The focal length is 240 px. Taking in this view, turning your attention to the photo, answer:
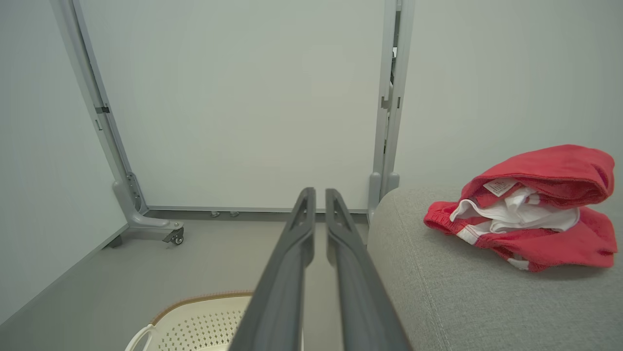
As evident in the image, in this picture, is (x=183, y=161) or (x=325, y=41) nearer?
(x=325, y=41)

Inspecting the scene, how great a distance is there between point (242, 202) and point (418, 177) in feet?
2.219

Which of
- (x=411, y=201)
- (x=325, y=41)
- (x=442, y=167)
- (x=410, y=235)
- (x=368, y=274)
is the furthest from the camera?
(x=442, y=167)

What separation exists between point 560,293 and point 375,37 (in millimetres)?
706

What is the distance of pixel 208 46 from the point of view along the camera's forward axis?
0.737m

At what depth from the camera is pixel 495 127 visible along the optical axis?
75.6 centimetres

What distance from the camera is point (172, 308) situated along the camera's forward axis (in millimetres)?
478

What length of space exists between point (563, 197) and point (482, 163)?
64.3cm

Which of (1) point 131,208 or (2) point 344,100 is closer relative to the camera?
(2) point 344,100

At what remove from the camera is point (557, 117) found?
2.374ft

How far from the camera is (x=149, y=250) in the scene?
0.869m

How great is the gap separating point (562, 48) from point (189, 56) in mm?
1127

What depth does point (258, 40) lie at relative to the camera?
721 millimetres

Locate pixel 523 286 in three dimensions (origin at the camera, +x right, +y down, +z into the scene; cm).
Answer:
(24.1, 12.6, 25.9)

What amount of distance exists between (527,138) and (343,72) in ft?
2.100

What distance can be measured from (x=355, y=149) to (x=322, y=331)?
1.802ft

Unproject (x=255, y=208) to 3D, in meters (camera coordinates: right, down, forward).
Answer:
(-0.221, 0.138, 0.963)

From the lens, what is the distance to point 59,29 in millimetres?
622

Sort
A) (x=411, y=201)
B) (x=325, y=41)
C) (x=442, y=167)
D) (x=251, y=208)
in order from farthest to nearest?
(x=251, y=208) → (x=442, y=167) → (x=325, y=41) → (x=411, y=201)

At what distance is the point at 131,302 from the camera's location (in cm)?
67.7

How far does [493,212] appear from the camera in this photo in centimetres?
29.3

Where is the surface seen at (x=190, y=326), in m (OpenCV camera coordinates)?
(-0.256, 0.325, 0.501)

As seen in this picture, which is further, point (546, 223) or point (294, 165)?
point (294, 165)
